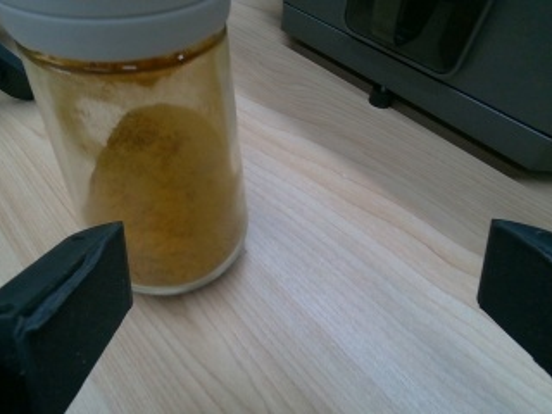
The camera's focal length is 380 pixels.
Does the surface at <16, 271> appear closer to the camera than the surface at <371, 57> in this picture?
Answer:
yes
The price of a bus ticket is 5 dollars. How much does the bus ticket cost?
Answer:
5 dollars
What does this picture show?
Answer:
It shows a see-through container partly filled with powder on a light wood-grain surface, with a dark boxy object behind it and black gripper tips at the edges.
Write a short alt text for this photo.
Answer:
A lidded jar of yellowish-brown powder stands on a wooden surface between two dark gripper fingers.
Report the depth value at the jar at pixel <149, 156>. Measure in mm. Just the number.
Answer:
95
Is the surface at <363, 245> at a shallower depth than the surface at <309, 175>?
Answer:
yes
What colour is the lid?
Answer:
Light grey
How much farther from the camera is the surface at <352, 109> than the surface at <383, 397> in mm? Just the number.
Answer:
102
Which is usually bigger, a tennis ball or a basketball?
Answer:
A basketball
